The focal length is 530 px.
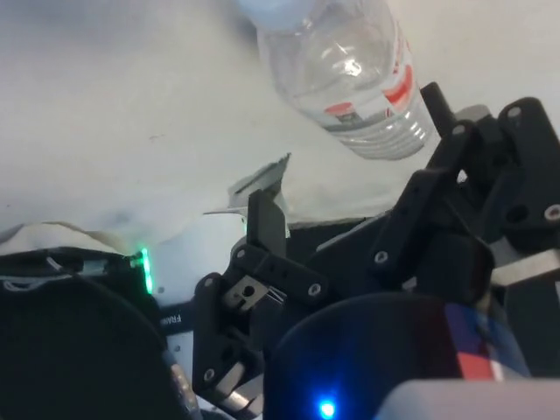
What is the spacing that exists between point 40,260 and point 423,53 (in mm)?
587

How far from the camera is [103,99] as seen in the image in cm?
34.4

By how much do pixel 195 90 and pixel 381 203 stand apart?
2.108 ft

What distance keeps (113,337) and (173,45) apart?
66.3 centimetres

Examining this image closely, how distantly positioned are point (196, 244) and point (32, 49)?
1.357 ft

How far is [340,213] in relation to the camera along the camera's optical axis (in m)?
0.98

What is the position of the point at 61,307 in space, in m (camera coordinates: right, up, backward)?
(-0.364, -0.145, -0.886)

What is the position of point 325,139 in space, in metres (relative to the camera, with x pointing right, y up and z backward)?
(0.043, 0.079, -0.519)

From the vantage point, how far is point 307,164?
59.2cm

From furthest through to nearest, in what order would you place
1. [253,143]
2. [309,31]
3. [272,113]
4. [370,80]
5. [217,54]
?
[253,143] → [272,113] → [217,54] → [370,80] → [309,31]

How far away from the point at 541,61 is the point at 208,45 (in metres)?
0.28

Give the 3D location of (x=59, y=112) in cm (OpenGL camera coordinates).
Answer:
(-14.5, 7.0, -35.0)

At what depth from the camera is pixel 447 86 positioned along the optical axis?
1.437 ft

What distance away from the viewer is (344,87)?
246 millimetres

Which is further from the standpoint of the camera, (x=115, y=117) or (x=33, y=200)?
(x=33, y=200)

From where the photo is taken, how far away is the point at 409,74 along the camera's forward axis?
11.02 inches

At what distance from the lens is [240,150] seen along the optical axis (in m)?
0.50

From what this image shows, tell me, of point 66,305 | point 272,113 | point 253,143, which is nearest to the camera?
point 272,113

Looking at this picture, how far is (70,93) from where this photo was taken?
1.073 feet

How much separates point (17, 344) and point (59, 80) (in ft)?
2.35

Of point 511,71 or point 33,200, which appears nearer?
point 511,71

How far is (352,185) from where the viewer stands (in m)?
0.75
